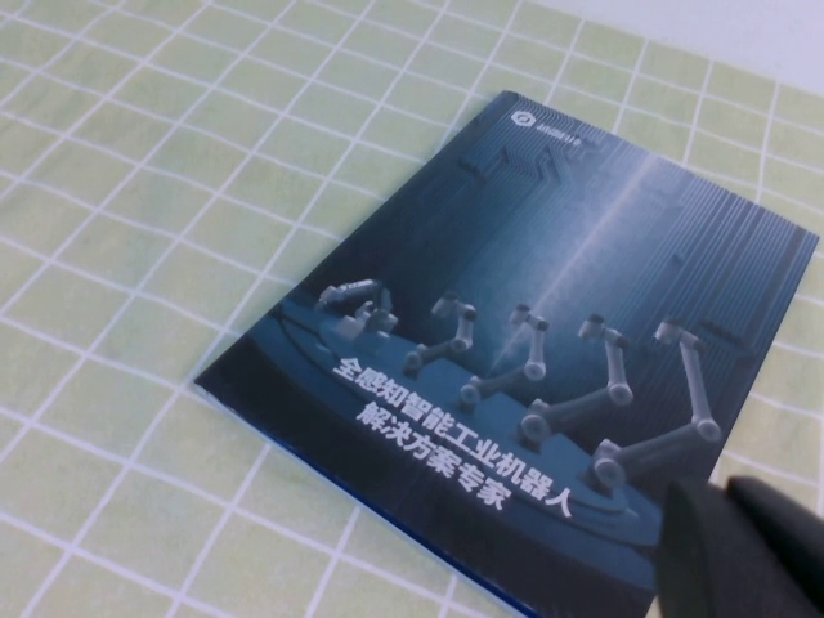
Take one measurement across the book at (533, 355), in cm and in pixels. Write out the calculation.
Physical size ≈ 22.5 cm
Edges: (330, 254), (721, 449)
Size in the image = sqrt((721 - 330)^2 + (449 - 254)^2) = 437 px
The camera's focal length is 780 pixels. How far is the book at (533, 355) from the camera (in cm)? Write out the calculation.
Distance = focal length * physical size / size in the image = 780 * 22.5 / 437 = 40.2 cm
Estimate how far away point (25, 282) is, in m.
0.391
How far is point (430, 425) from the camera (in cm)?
37.3
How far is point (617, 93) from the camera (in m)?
0.553
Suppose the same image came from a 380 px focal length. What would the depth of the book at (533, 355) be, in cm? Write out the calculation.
Distance = focal length * physical size / size in the image = 380 * 22.5 / 437 = 19.6 cm
